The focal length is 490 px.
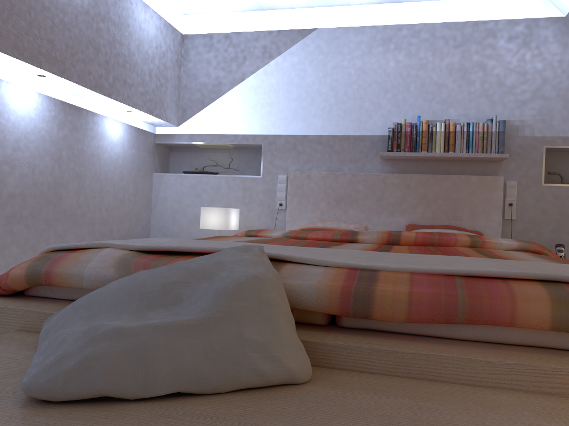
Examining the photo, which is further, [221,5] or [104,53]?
[221,5]

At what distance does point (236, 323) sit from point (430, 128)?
317 cm

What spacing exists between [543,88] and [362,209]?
5.32 feet

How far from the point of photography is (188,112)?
4.39 m

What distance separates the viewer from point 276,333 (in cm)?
91

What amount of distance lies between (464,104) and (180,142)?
94.8 inches

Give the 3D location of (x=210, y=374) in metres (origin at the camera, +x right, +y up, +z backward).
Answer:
(-0.12, -0.27, -0.82)

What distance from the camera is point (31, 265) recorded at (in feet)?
4.27

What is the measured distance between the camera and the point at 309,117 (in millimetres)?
4125

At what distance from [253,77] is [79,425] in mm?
3856

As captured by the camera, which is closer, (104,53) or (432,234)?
(432,234)

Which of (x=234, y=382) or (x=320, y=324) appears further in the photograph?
(x=320, y=324)

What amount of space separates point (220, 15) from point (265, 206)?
5.70 ft

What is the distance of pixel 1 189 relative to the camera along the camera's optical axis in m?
2.81

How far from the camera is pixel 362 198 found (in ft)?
12.8

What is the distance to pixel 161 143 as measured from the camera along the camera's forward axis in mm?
4578

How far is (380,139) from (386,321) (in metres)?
3.04

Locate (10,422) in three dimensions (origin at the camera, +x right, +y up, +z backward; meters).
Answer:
(-0.38, -0.29, -0.69)

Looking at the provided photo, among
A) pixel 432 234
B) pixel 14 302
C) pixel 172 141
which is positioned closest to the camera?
pixel 14 302

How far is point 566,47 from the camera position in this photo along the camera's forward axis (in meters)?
3.66

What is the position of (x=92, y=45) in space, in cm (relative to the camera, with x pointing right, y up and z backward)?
(-124, 108, -319)

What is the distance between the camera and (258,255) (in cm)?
115

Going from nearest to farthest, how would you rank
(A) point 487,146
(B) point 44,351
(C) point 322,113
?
(B) point 44,351, (A) point 487,146, (C) point 322,113
